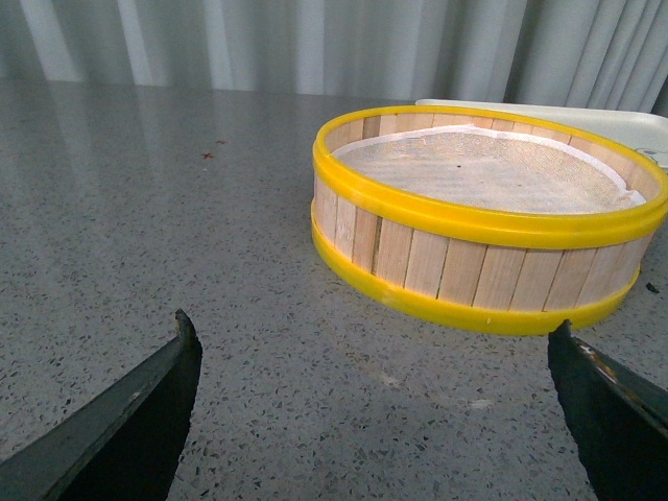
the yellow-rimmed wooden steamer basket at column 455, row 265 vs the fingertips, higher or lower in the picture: higher
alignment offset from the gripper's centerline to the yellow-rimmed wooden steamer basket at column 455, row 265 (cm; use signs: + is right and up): (5.0, -3.5)
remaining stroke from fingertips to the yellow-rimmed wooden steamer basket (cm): 9.5
